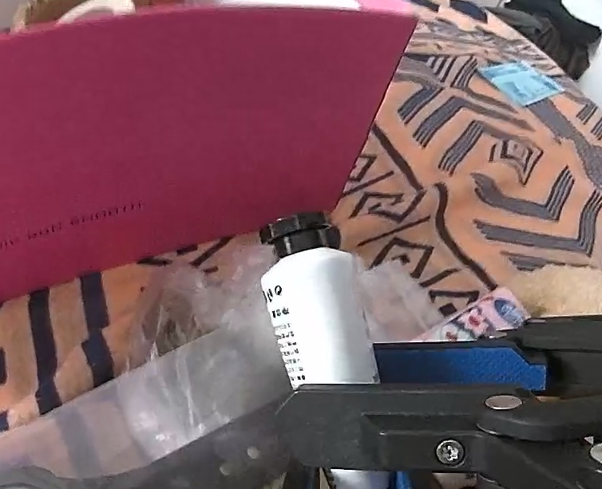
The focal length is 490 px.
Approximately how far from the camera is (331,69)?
0.171 m

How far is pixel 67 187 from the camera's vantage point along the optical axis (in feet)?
0.501

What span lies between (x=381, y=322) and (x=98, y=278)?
0.115 meters

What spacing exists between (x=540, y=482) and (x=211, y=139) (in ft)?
0.482

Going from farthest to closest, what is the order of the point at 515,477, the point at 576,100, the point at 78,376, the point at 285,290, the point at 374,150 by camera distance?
the point at 576,100
the point at 374,150
the point at 78,376
the point at 285,290
the point at 515,477

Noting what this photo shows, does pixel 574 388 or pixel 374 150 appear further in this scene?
pixel 374 150

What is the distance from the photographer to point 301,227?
119 mm

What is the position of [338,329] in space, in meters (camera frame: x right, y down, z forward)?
(0.009, 0.019, 0.111)

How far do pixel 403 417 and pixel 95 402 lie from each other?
79 millimetres

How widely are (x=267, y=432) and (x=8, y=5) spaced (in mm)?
332

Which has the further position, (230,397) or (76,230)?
(76,230)

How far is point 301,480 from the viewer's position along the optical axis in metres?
0.097

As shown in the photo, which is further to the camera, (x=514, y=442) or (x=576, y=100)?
(x=576, y=100)

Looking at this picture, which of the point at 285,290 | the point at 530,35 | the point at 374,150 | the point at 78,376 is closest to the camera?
the point at 285,290

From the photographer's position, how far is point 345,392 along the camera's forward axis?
9.7cm

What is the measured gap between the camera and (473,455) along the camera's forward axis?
81 millimetres

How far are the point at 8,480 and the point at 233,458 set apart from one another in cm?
6.1

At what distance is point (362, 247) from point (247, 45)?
0.105m

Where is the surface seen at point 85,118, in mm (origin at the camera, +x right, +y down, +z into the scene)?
(-66, -41, 137)

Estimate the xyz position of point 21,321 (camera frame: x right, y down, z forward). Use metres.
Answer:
(-0.108, 0.024, 0.166)

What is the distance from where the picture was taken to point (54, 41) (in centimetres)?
11.3

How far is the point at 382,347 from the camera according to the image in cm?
13.3

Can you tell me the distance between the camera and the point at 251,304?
15.5 cm
